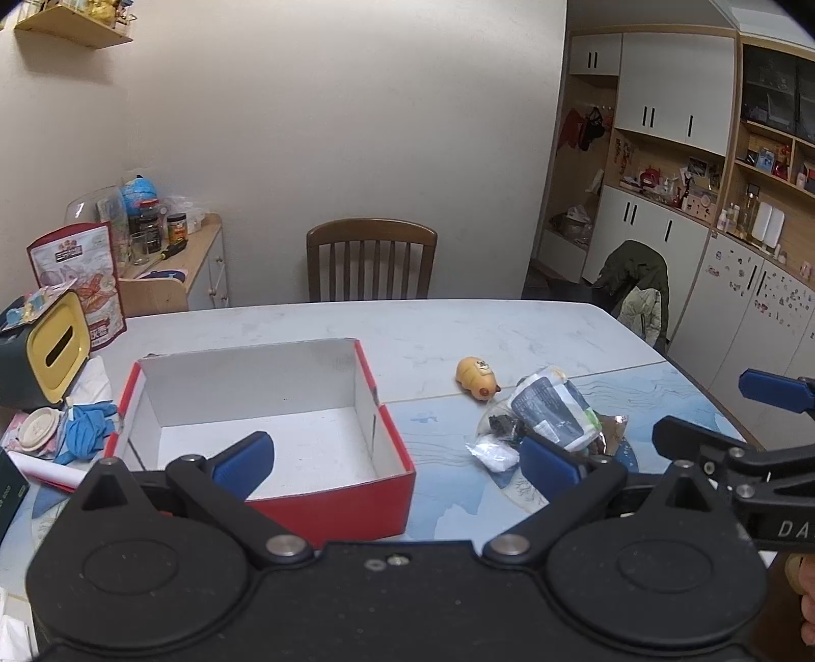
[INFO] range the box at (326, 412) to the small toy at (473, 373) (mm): 211
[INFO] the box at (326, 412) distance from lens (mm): 489
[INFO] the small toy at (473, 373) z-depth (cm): 53
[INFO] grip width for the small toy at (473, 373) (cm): 5
